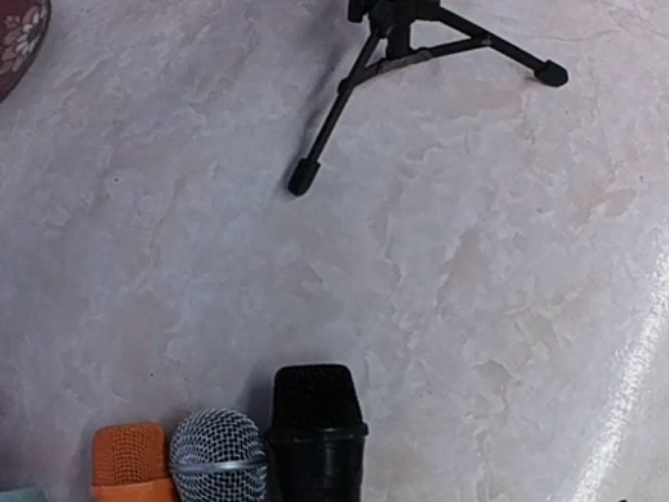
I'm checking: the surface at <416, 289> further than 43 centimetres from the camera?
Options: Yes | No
No
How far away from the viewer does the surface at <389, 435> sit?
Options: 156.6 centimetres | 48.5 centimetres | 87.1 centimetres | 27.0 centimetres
27.0 centimetres
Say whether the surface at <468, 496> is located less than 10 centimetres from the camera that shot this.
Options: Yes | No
No
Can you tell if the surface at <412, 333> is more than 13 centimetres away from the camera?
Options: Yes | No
Yes
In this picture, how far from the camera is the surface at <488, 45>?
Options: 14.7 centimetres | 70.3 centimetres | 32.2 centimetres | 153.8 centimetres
32.2 centimetres
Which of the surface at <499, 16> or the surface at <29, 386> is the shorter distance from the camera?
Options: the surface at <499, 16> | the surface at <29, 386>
the surface at <29, 386>
